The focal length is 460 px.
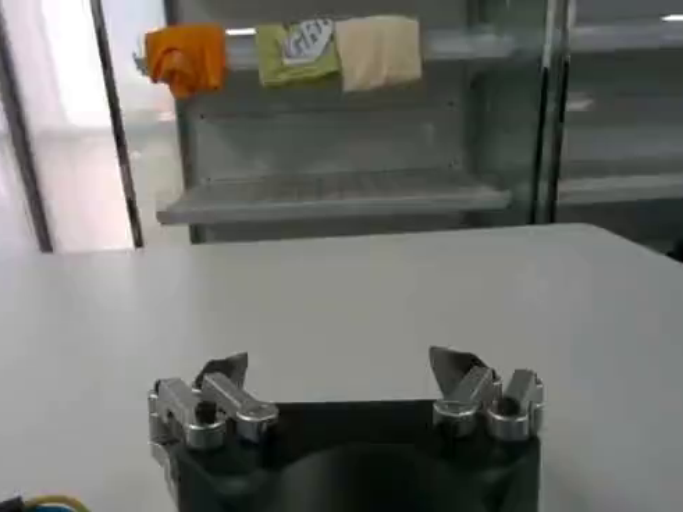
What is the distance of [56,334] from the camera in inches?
14.87

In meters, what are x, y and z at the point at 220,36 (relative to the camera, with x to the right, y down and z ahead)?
(-0.280, -0.504, 1.038)

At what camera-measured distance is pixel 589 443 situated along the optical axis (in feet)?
0.820

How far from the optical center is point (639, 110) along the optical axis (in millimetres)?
1512

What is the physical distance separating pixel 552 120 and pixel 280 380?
97.2 centimetres

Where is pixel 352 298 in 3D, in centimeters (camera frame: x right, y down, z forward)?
(1.0, 4.0, 42.8)

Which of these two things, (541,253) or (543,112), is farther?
(543,112)

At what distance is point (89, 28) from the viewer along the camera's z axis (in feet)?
5.085

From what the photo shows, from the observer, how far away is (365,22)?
3.435 feet

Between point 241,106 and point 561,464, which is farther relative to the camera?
point 241,106

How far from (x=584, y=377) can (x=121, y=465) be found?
0.953 ft

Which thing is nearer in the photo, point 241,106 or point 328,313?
point 328,313

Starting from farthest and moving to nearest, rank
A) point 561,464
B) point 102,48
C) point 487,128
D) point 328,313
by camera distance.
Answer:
point 487,128
point 102,48
point 328,313
point 561,464

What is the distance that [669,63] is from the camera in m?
1.477

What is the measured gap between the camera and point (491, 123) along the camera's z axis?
1.324 metres

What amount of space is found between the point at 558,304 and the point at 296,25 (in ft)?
2.969

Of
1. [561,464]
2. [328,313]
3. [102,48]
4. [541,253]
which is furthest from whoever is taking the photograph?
[102,48]

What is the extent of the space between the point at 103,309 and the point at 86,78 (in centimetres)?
152.9

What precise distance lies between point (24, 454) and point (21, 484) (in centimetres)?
2.6

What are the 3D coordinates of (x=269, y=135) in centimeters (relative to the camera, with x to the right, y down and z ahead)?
(-23.3, -38.4, 145.3)

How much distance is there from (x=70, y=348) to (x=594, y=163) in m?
1.588

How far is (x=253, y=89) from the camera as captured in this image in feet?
4.618

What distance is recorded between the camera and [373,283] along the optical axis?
0.462m
